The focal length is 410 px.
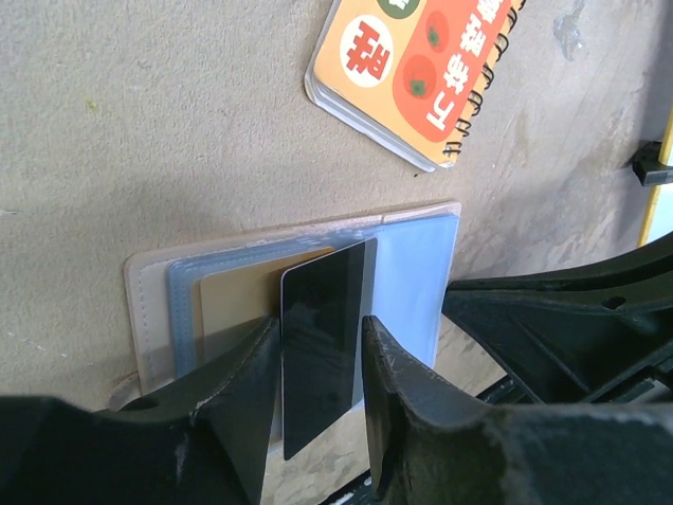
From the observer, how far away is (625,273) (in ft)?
0.605

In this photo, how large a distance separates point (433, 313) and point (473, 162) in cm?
8.3

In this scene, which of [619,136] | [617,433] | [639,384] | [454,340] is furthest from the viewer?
[619,136]

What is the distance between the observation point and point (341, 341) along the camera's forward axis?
17.8 cm

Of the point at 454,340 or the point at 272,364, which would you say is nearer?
the point at 272,364

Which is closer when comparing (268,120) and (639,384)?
(268,120)

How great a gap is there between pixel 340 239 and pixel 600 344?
0.126 meters

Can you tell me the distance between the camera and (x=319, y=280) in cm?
15.8

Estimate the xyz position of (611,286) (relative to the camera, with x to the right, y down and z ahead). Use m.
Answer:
(0.128, 0.016, 0.188)

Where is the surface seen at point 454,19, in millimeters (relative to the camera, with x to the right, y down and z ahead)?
(45, -88, 155)

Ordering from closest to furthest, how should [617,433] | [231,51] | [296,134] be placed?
[617,433]
[231,51]
[296,134]

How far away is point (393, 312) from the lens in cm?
20.2

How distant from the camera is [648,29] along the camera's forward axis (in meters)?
0.286

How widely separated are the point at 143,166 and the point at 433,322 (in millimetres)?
168

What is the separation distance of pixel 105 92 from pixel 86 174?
22 mm

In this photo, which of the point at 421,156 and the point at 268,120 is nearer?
the point at 268,120

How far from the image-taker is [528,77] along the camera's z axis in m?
0.217

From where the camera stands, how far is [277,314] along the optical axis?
15.8cm

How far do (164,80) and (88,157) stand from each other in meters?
0.029

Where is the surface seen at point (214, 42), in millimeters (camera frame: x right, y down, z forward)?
(-35, -60, 117)

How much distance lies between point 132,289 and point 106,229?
0.020m

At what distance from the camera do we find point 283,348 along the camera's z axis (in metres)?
0.154

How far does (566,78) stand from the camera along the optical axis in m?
0.242
